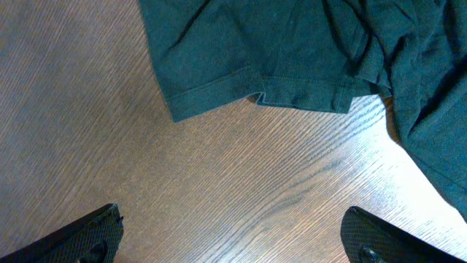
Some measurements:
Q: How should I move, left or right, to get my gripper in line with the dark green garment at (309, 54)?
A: From what I can see, right.
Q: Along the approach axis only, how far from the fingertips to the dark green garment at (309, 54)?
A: 13.3 centimetres or so.
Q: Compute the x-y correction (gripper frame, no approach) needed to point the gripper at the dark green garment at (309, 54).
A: You'd move 6.4 centimetres right and 4.7 centimetres up.
